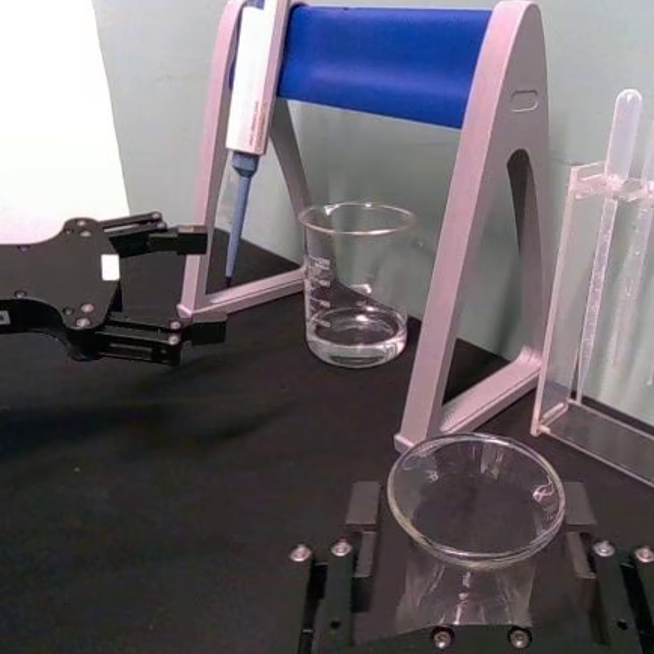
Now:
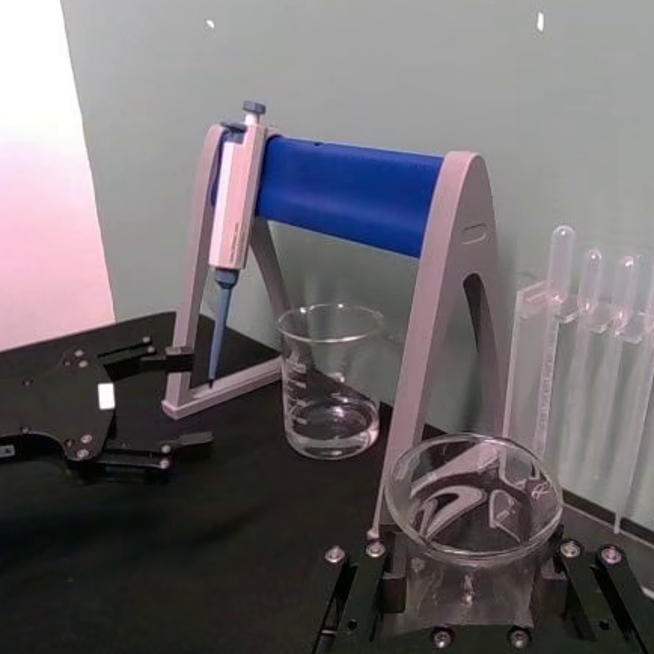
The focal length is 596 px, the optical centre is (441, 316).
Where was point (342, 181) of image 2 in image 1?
[374, 47]
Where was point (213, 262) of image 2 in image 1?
[231, 146]
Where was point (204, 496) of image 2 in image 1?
[220, 397]
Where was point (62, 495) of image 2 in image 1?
[71, 389]
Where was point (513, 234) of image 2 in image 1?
[563, 117]
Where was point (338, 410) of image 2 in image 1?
[363, 319]
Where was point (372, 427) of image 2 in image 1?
[399, 337]
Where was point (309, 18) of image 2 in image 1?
out of view
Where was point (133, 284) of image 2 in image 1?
[152, 201]
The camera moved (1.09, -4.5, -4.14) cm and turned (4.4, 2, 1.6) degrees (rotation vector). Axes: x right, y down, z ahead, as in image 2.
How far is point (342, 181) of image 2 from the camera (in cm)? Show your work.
In image 1: (374, 47)
Lens distortion: small
Corrected for the turn = (374, 47) rotated by (-4.4, -2, -1.6) degrees = (349, 101)
Shift in y = 101 - 181 = -80 px
Pixels from centre = 101 - 316 = -215 px
Depth = (focal length * move down - pixels from centre * move ahead) / shift = (596 * (-4.5) - (-215) * (-4.14)) / (-80) = (-2682 - 890.1) / (-80) = -3572.1 / (-80) = 44.7 cm
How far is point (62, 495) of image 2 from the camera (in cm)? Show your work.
In image 1: (71, 389)
Lens distortion: small
Corrected for the turn = (71, 389) rotated by (-4.4, -2, -1.6) degrees = (39, 449)
Shift in y = 449 - 495 = -46 px
Pixels from centre = 449 - 316 = 133 px
Depth = (focal length * move down - pixels from centre * move ahead) / shift = (596 * (-4.5) - 133 * (-4.14)) / (-46) = (-2682 - (-550.62)) / (-46) = -2131.38 / (-46) = 46.3 cm
